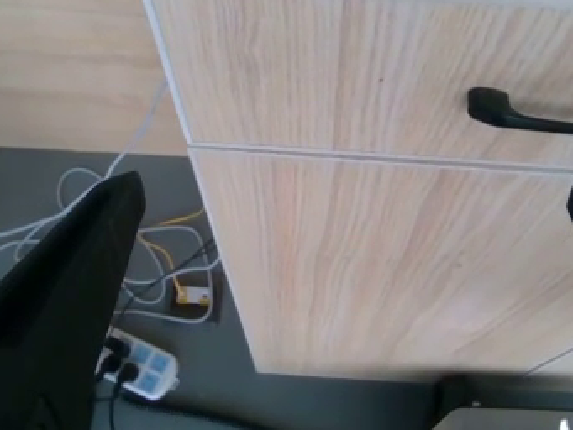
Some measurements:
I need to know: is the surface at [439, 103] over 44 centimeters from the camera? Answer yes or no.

No.

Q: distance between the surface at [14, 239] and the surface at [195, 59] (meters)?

0.979 meters.

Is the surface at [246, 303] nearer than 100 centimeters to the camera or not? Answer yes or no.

Yes.

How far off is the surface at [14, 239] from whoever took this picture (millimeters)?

1122 millimeters.

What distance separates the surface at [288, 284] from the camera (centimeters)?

56.5 centimeters.

